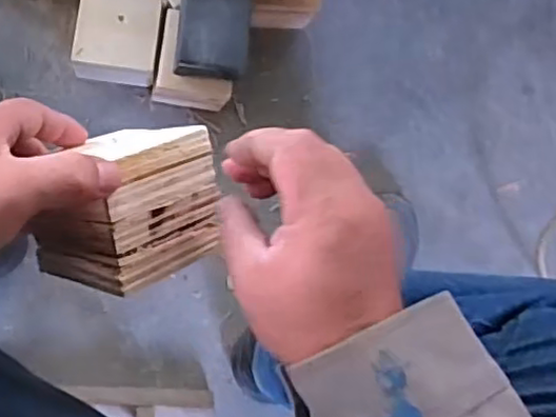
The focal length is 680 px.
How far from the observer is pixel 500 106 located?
34.93 inches

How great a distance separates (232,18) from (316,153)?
15.75 inches

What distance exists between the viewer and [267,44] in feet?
2.740

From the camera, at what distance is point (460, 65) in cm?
88.9

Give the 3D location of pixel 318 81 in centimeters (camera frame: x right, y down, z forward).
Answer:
(4.8, -15.7, 84.4)

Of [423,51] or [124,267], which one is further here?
[423,51]

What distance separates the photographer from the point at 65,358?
2.542ft

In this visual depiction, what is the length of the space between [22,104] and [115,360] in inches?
18.69

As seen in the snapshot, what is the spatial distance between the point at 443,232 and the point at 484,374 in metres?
0.504

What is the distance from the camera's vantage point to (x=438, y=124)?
34.38 inches

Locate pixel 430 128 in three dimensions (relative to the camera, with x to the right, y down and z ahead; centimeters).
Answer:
(18.1, -10.1, 87.1)

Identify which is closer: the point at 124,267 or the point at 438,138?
the point at 124,267

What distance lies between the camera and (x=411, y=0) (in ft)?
2.878

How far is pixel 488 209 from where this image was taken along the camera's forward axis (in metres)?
0.864

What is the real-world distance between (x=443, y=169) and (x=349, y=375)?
57.3cm

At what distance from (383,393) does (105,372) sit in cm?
52.7

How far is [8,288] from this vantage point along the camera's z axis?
0.747 m

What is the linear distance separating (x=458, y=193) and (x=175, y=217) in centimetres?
53.5

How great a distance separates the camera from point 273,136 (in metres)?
0.352

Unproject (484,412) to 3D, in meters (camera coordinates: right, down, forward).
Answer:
(0.088, 0.088, 0.342)
